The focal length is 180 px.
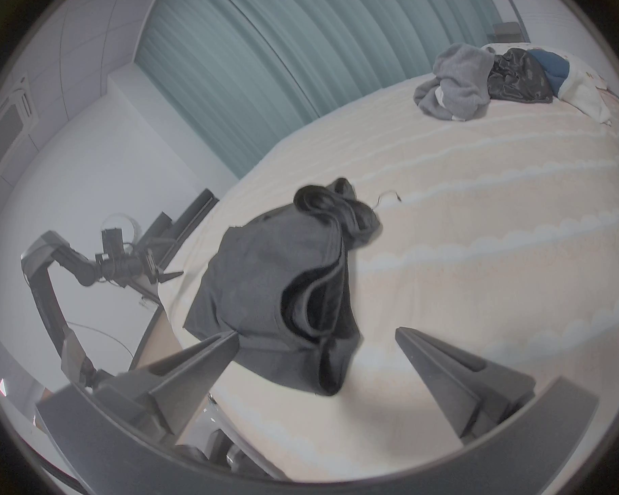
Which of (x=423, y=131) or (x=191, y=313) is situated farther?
(x=191, y=313)

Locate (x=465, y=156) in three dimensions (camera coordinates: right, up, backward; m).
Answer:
(0.184, 0.107, -0.148)

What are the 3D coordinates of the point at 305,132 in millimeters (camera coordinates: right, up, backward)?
(-24, 636, -871)

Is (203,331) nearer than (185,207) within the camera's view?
Yes

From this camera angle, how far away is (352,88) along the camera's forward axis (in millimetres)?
1027

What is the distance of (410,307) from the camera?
0.107 metres

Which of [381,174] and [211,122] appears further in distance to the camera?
[211,122]

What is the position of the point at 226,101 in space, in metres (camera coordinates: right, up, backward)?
(-0.887, 1.530, -1.410)

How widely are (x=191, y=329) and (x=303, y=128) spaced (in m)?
1.324

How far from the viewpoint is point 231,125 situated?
1.660 meters

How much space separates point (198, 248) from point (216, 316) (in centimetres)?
45.2

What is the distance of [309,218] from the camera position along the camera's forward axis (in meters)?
0.204

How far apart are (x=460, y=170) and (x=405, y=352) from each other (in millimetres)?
190

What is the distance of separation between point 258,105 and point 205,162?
117.0 cm

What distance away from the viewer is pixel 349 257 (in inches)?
6.61

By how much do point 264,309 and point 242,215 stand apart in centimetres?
37.6

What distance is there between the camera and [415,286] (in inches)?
4.49

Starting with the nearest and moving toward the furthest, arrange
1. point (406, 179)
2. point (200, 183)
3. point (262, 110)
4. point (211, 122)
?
point (406, 179), point (262, 110), point (211, 122), point (200, 183)

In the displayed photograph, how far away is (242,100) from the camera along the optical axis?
4.460 feet

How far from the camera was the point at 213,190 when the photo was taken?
7.107 feet

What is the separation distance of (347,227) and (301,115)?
5.441 ft

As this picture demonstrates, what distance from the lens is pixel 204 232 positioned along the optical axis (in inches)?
25.90

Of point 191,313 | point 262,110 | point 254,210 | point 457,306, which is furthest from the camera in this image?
point 262,110
